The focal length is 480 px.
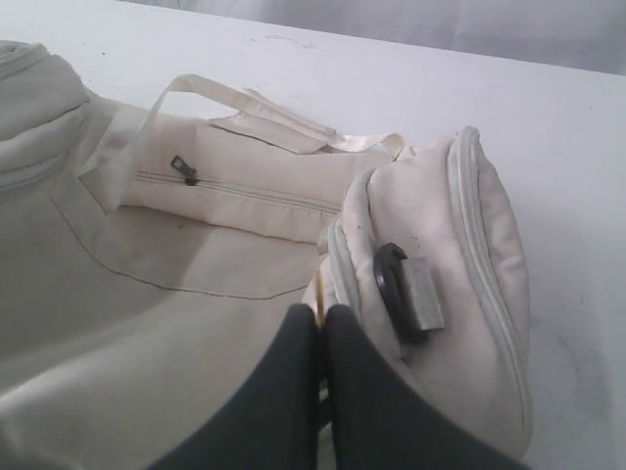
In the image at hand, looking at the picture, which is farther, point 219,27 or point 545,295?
point 219,27

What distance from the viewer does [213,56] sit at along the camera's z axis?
1.983 feet

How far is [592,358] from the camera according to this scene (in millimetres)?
383

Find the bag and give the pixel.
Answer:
(440, 246)

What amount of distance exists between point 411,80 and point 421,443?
579 mm

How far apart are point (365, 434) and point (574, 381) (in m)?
0.368

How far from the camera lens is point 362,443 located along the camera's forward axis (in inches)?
2.57

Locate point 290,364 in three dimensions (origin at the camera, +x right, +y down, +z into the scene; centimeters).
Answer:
(-0.4, 2.4, 8.9)

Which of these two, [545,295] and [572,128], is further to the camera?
[572,128]

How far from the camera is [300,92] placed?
0.567 m

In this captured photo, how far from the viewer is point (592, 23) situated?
62.5 cm

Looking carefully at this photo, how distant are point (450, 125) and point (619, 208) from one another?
186mm

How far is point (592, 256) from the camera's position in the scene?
1.447ft

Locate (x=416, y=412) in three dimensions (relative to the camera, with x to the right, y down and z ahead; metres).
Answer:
(0.015, 0.026, 0.073)

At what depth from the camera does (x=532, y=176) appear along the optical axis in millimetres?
498

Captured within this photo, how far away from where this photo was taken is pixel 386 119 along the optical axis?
1.785 feet

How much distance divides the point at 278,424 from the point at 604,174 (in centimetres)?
53.9

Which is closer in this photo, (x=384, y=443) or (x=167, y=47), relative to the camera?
(x=384, y=443)

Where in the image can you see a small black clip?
(391, 284)
